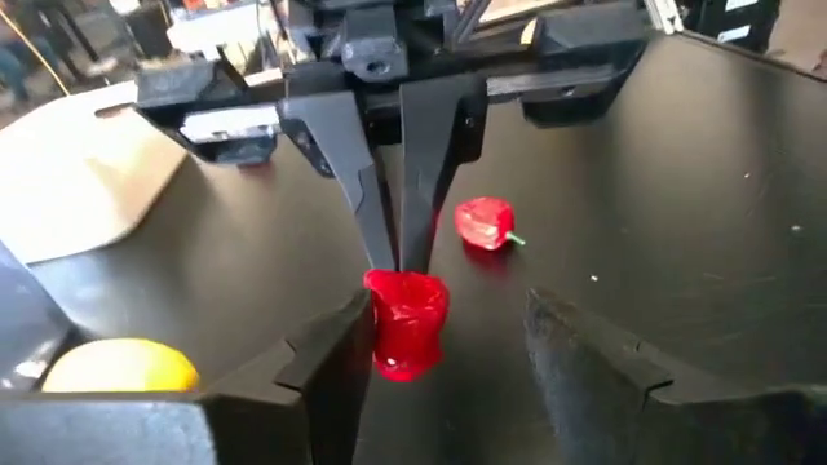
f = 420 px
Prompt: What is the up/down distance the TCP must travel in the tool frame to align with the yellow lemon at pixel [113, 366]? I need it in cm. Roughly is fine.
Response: down by 6cm

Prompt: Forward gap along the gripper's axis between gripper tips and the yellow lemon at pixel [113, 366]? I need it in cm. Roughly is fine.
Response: about 6cm

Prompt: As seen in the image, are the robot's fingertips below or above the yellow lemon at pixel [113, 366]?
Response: above

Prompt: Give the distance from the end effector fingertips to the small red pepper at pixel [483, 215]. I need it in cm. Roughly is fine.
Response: about 15cm

